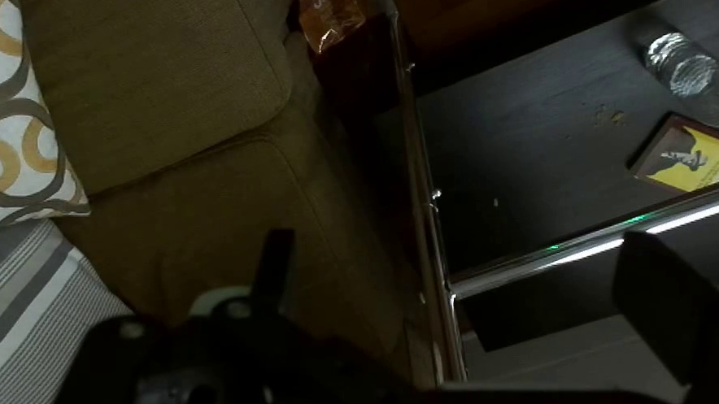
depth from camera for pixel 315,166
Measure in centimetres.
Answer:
It's 96.3 cm away.
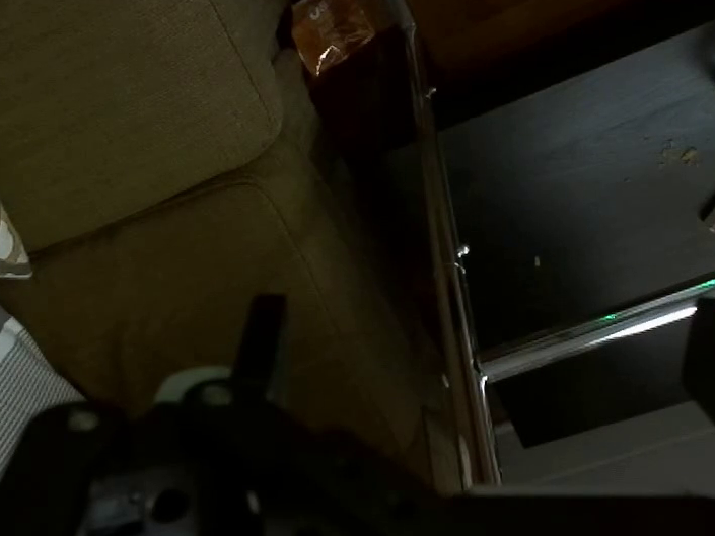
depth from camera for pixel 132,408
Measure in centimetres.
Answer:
It's 109.7 cm away.
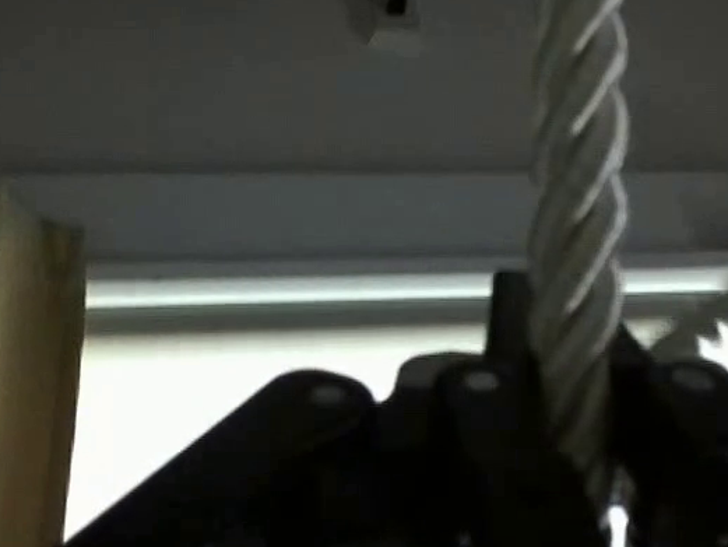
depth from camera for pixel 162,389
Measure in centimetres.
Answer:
It's 111.6 cm away.
